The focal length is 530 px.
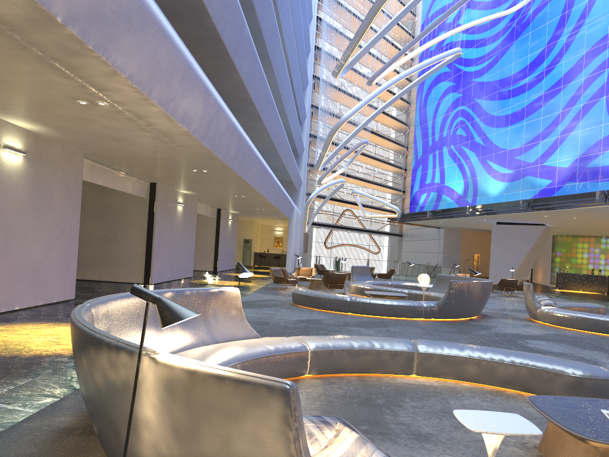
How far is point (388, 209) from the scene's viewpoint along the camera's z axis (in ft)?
192

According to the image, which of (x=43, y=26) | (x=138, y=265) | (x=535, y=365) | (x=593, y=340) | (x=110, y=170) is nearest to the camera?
(x=43, y=26)

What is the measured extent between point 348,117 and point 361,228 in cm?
2948

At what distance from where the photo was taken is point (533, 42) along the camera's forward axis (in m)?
29.3

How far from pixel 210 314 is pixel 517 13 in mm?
31738

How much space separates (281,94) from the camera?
2447 centimetres

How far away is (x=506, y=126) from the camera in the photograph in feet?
102

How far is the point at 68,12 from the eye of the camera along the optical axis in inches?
193

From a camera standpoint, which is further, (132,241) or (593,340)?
(132,241)

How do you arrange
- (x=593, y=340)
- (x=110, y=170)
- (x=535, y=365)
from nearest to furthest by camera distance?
1. (x=535, y=365)
2. (x=593, y=340)
3. (x=110, y=170)

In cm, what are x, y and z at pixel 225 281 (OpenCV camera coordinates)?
(-326, 143, 2181)

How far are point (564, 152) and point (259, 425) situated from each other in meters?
28.3

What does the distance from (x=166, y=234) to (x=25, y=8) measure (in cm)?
1464

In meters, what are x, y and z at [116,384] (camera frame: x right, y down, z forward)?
(-0.92, 0.67, 2.57)

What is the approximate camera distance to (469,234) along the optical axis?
4827cm

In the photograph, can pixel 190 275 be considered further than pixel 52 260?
Yes

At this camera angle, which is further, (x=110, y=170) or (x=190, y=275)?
(x=190, y=275)

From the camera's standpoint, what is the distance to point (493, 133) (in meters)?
32.4

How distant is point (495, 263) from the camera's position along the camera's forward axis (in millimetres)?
34413

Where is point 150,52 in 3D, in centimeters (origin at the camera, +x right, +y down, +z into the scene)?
(-196, -246, 668)

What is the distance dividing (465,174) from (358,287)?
20.1m

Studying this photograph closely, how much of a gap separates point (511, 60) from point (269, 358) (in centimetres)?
3091

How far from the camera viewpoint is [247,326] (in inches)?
247
